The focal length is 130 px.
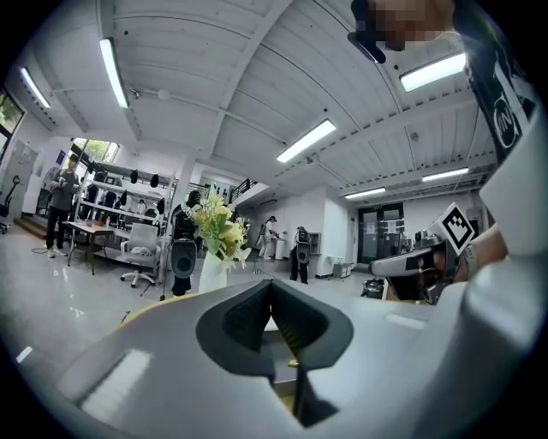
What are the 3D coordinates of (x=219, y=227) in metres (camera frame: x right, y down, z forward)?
(-0.120, 0.024, 0.288)

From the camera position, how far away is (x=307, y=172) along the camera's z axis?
3526 millimetres

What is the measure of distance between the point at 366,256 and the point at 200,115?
21.837 feet

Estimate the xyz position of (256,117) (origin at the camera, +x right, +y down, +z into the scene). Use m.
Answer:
(-0.257, -1.740, 1.903)

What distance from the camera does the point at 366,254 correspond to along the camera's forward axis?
14.435 feet

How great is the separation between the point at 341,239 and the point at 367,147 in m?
3.003

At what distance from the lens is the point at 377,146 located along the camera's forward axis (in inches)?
79.37

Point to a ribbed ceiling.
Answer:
[214, 61]

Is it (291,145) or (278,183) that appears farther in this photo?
(278,183)

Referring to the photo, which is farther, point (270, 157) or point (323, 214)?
point (323, 214)

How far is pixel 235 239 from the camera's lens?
0.316 m

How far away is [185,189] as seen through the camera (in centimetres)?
267.3

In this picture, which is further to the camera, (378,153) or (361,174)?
(361,174)

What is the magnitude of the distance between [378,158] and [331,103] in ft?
6.029

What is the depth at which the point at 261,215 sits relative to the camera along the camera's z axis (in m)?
5.637

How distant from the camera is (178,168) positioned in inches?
119.06

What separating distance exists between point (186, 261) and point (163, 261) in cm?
78.7

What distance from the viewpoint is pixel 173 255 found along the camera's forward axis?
1288 millimetres
